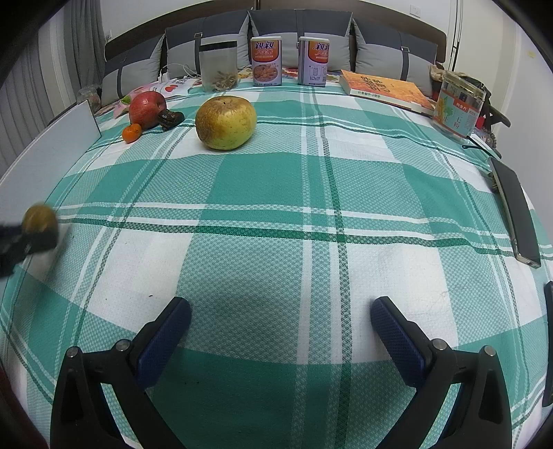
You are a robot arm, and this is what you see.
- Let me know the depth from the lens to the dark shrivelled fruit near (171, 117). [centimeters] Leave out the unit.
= 23.9
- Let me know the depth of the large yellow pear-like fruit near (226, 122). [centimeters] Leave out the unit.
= 16.9
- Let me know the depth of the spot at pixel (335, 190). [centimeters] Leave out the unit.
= 16.4
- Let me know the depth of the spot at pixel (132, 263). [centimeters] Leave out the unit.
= 12.4
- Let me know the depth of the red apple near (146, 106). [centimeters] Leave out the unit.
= 23.1
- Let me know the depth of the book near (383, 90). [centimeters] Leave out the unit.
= 32.9
